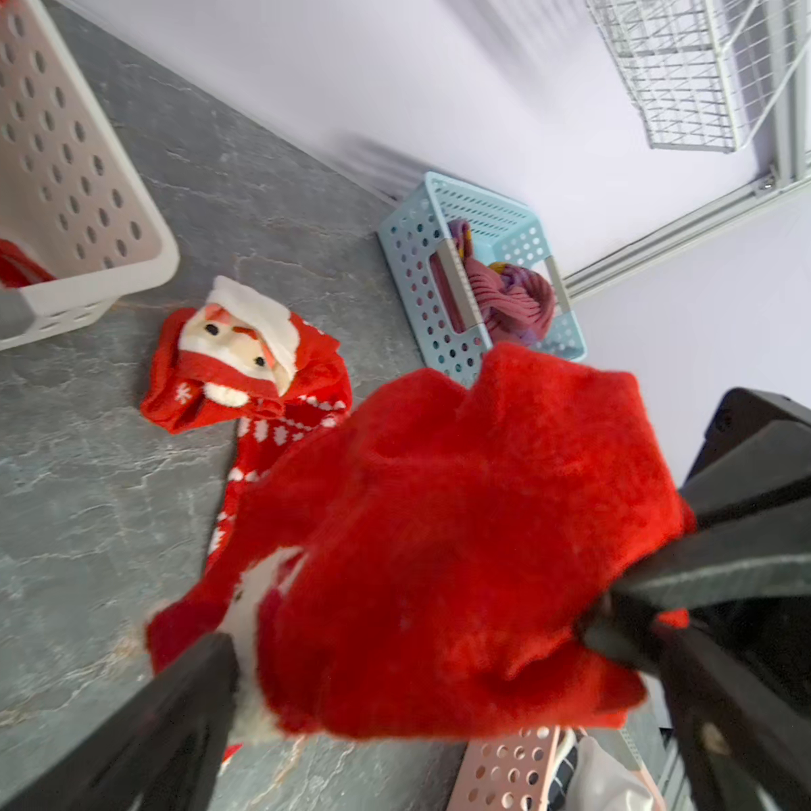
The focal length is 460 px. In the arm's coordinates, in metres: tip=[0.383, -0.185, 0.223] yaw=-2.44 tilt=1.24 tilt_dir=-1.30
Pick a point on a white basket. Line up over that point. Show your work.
White basket: pixel (61, 190)
Going straight down, the gripper lands at: (439, 657)
Gap right in the image ≈ -0.094 m
Gap up in the image ≈ 0.191 m
Image right, in the arm's axes = (cos(yaw), sin(yaw)) = (cos(-2.44), sin(-2.44)) = (-0.764, -0.645)
Image up, in the arm's axes = (-sin(yaw), cos(yaw)) = (0.645, -0.764)
Move = gap right × image right + gap up × image up = -0.094 × (-0.764, -0.645) + 0.191 × (0.645, -0.764) = (0.195, -0.085) m
Goal = tip + move = (0.383, -0.185) + (0.195, -0.085) = (0.578, -0.270) m
Distance to move = √(0.195² + (-0.085)²) = 0.213 m
Lined up already (within 0.02 m)? 0.213 ≥ 0.02, so no
